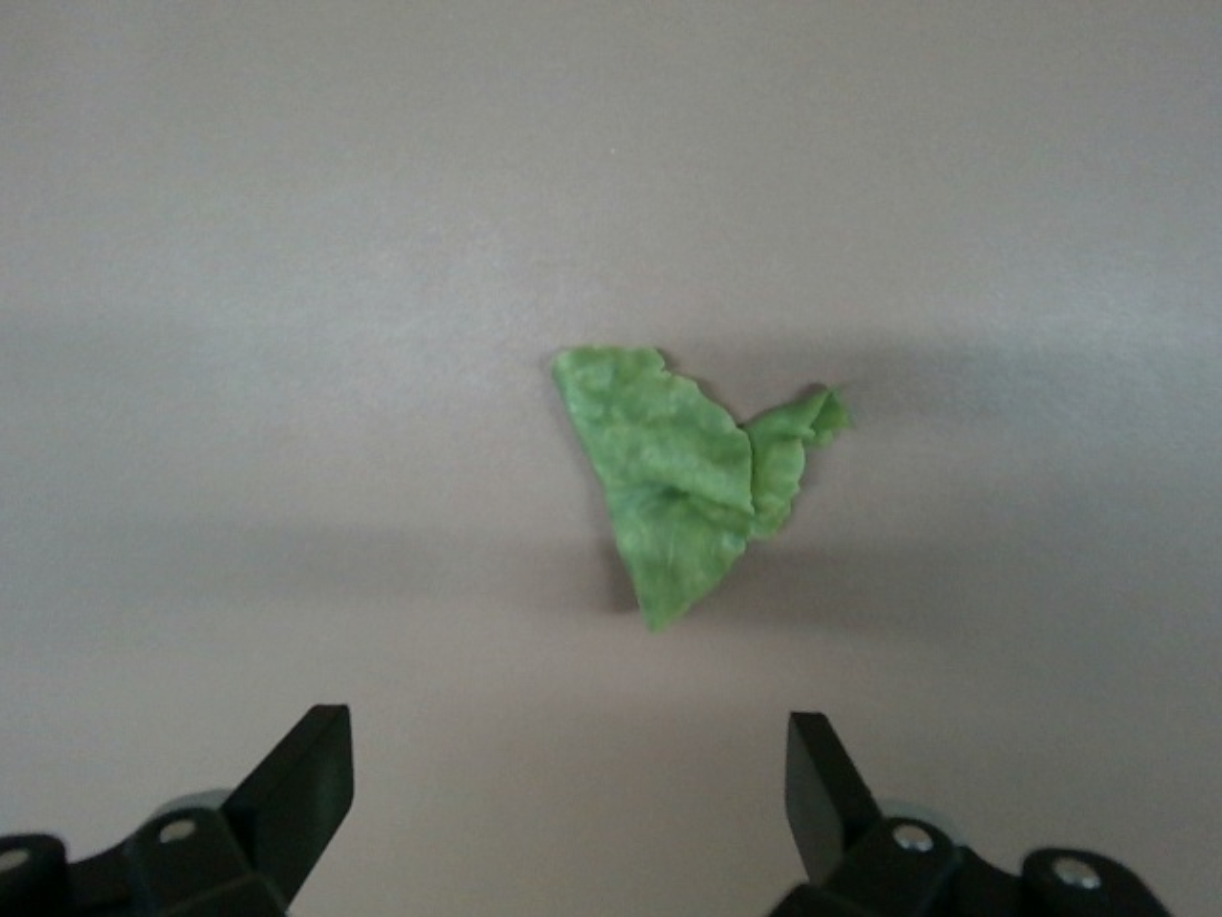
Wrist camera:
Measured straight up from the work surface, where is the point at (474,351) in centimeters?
0.0
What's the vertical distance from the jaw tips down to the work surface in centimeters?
15.3
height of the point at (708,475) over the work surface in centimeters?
1.7
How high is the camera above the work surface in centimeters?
30.6
